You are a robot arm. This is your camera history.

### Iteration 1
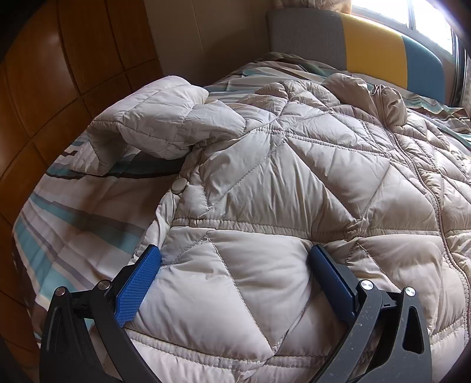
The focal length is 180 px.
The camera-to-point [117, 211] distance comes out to 17.2 cm.
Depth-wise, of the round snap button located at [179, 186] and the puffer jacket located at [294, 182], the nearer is the puffer jacket.
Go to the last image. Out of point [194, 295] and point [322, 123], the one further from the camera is point [322, 123].

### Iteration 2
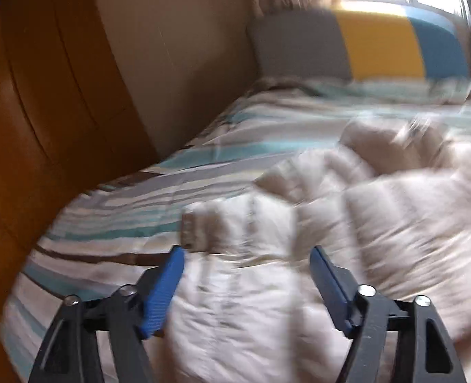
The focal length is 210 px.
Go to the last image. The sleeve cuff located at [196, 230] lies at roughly 16.9 cm from the camera.
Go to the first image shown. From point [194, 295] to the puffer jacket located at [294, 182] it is 8.5 cm.
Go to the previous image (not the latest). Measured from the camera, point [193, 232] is 10.6 cm away.
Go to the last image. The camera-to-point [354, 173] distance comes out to 19.6 cm.
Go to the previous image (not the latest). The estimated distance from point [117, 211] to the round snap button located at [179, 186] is 10.4 cm.
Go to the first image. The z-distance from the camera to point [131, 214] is 16.5 cm.
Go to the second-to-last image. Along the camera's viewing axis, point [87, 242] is 14.8 cm out.
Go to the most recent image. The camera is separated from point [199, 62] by 108.9 cm.
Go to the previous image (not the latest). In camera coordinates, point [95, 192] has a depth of 20.6 cm.
